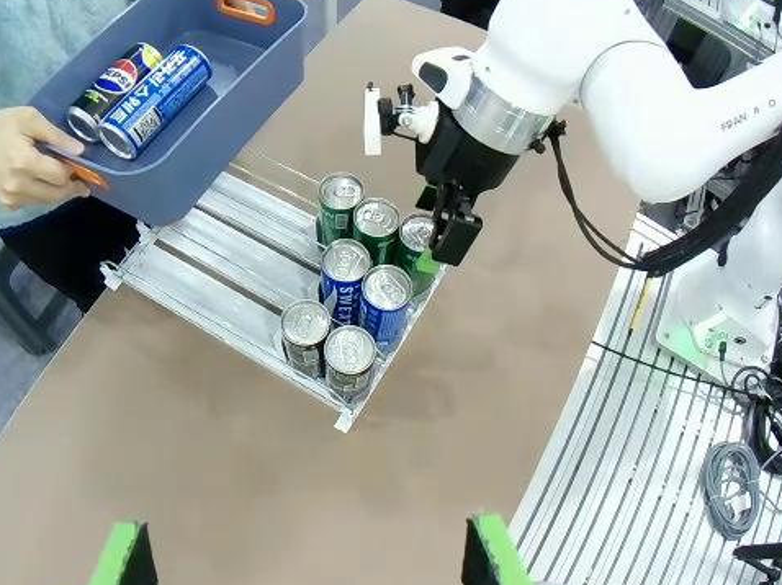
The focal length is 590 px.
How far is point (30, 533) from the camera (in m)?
0.647
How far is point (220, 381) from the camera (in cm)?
71.2
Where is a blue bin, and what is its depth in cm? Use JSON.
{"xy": [247, 30], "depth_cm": 62.6}
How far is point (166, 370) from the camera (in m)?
0.720
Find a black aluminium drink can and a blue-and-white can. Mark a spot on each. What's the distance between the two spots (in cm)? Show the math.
Black aluminium drink can: at (305, 317), depth ≈ 60.2 cm
Blue-and-white can: at (182, 75), depth ≈ 57.5 cm
Gap in the image plane ≈ 29.2 cm
Depth gap = 60.2 - 57.5 = 2.7 cm
Total distance = sqrt(gap in the image plane^2 + depth gap^2) = sqrt(29.2^2 + 2.7^2) = 29.3 cm
